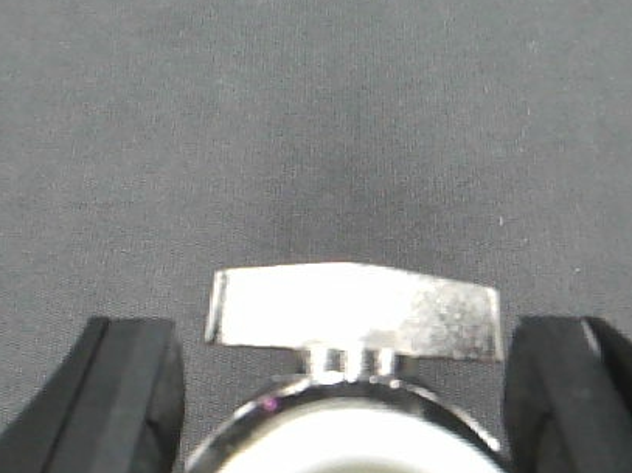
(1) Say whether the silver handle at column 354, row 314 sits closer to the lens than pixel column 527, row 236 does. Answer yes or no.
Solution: Yes.
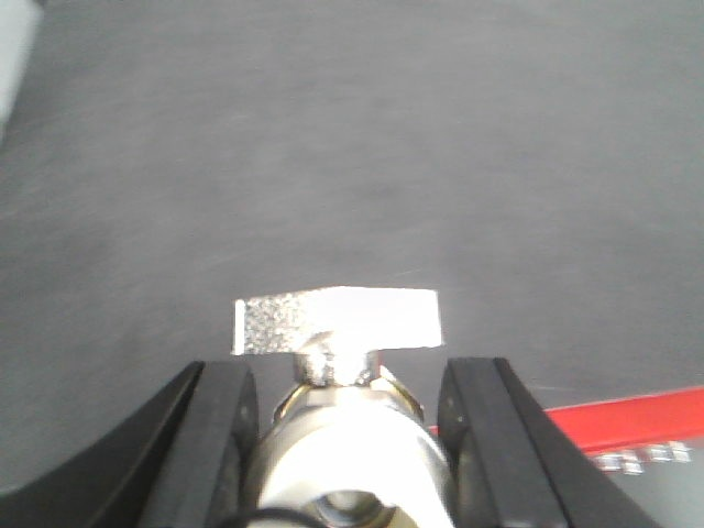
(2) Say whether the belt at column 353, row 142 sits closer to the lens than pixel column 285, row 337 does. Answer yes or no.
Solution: No.
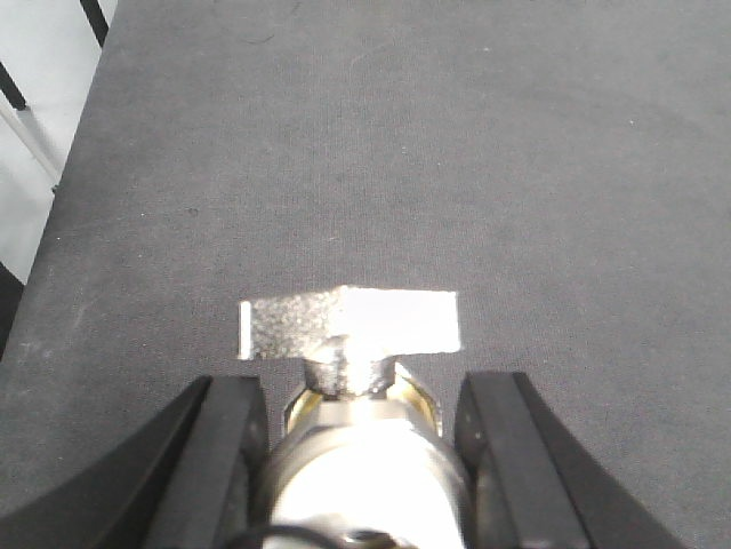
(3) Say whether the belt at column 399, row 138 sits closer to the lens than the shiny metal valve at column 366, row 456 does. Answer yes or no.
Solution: No.
